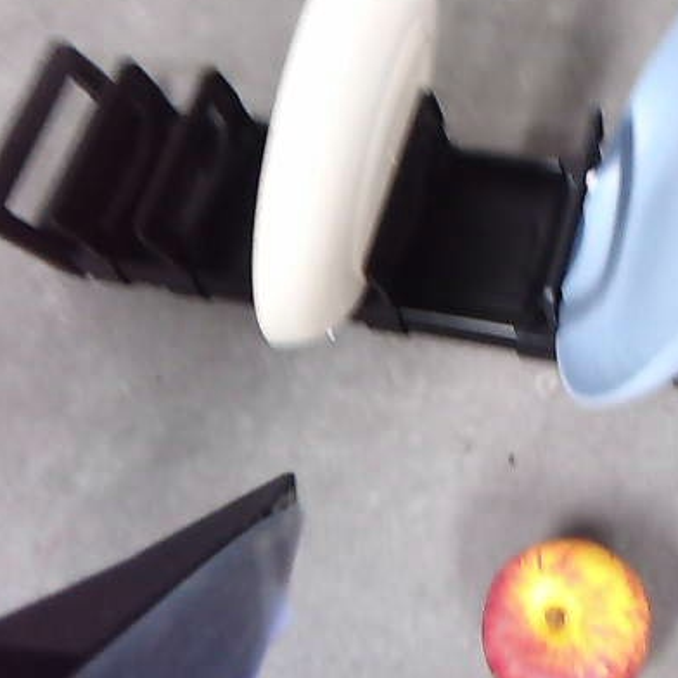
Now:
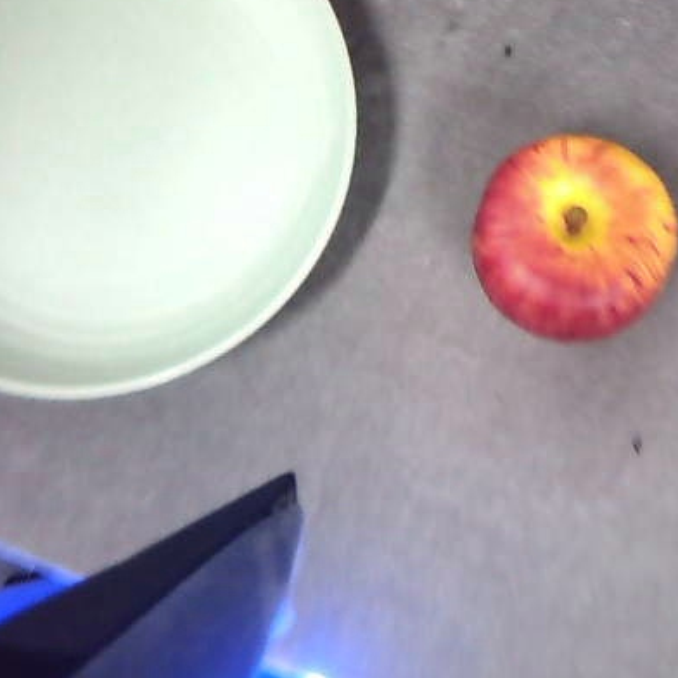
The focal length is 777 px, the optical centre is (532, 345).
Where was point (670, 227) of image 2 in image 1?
[631, 612]
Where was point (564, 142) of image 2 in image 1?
[539, 554]
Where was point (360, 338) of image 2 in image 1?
out of view
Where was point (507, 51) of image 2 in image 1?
[511, 460]
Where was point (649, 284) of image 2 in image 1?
[622, 666]
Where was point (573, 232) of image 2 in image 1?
[555, 628]
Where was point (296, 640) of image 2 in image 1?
out of view
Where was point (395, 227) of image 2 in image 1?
[439, 618]
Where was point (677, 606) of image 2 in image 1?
out of view
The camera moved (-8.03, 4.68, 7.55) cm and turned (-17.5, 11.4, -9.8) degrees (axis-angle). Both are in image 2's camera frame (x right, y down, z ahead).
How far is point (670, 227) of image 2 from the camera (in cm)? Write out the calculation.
Same point in image 1: (631, 612)
Lens distortion: small
Without the rotation = (631, 612) rotated by (17.5, -11.4, 9.8) degrees = (450, 364)
Disparity in x = 450 - 670 = -220 px
Pixels from centre = 450 - 532 = -82 px
Depth = (focal length * move right - pixels from centre * move ahead) / disparity = (777 * (-8.03) - (-82) * 7.55) / (-220) = (-6239.31 - (-619.1)) / (-220) = -5620.21 / (-220) = 25.5 cm
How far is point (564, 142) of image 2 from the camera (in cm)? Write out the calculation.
Same point in image 1: (539, 554)
Lens distortion: small
Without the rotation = (539, 554) rotated by (17.5, -11.4, 9.8) degrees = (369, 299)
Disparity in x = 369 - 564 = -195 px
Pixels from centre = 369 - 532 = -163 px
Depth = (focal length * move right - pixels from centre * move ahead) / disparity = (777 * (-8.03) - (-163) * 7.55) / (-195) = (-6239.31 - (-1230.65)) / (-195) = -5008.66 / (-195) = 25.7 cm
